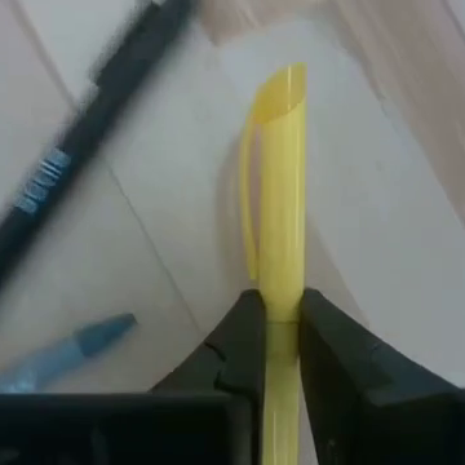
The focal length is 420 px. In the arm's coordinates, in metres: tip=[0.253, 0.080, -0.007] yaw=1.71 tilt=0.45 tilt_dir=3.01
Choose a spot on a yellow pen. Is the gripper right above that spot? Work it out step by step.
Yellow pen: at (277, 194)
Going straight down, the gripper lands at: (269, 303)
Gap right in the image ≈ -0.002 m
Gap up in the image ≈ 0.028 m
Image right, in the arm's axes = (cos(yaw), sin(yaw)) = (cos(1.71), sin(1.71)) = (-0.139, 0.990)
Image up, in the arm's axes = (-sin(yaw), cos(yaw)) = (-0.990, -0.139)
Move = gap right × image right + gap up × image up = -0.002 × (-0.139, 0.990) + 0.028 × (-0.990, -0.139) = (-0.027, -0.006) m
New position = tip + move = (0.253, 0.080) + (-0.027, -0.006) = (0.226, 0.074) m
Distance to move = √((-0.027)² + (-0.006)²) = 0.028 m
Lined up (within 0.02 m)? 0.028 ≥ 0.02, so no
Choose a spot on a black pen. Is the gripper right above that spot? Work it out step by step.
Black pen: at (43, 194)
Going straight down, the gripper lands at: (269, 303)
Gap right in the image ≈ -0.061 m
Gap up in the image ≈ 0.029 m
Image right, in the arm's axes = (cos(yaw), sin(yaw)) = (cos(1.71), sin(1.71)) = (-0.139, 0.990)
Image up, in the arm's axes = (-sin(yaw), cos(yaw)) = (-0.990, -0.139)
Move = gap right × image right + gap up × image up = -0.061 × (-0.139, 0.990) + 0.029 × (-0.990, -0.139) = (-0.020, -0.064) m
New position = tip + move = (0.253, 0.080) + (-0.020, -0.064) = (0.233, 0.016) m
Distance to move = √((-0.020)² + (-0.064)²) = 0.067 m
Lined up (within 0.02 m)? 0.067 ≥ 0.02, so no
